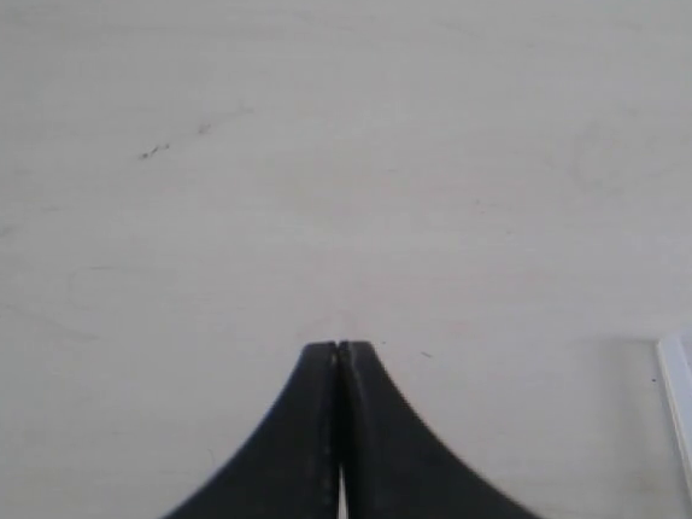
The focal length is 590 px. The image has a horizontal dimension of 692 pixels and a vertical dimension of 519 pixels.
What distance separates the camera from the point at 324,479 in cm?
7.3

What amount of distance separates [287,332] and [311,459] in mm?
166

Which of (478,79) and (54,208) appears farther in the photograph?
(478,79)

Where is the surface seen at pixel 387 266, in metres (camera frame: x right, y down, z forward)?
(0.018, 0.003, 0.256)

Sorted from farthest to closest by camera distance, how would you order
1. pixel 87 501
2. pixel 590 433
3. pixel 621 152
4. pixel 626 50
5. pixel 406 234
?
1. pixel 626 50
2. pixel 621 152
3. pixel 406 234
4. pixel 590 433
5. pixel 87 501

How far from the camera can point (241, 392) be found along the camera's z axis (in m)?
0.231

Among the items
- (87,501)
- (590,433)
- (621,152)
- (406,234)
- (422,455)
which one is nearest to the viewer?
(422,455)

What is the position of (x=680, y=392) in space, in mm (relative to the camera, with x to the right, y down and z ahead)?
(131, 52, 242)

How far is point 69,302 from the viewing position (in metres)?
0.240

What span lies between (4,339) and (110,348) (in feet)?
0.135

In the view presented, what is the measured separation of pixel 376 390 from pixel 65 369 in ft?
0.582

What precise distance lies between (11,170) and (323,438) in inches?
9.40

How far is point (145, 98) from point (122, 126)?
0.018 m

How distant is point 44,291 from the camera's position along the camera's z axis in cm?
24.1

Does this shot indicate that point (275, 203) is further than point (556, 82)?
No

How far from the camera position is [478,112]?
29.0 centimetres

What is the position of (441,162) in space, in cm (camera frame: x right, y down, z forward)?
(4.5, -4.6, 27.7)

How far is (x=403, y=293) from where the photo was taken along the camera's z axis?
25.1 cm

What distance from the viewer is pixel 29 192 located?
25.7cm

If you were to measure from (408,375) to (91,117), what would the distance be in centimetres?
18.6

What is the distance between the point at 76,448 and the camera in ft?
0.722

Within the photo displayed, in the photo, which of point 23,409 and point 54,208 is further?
point 54,208

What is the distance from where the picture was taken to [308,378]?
100mm
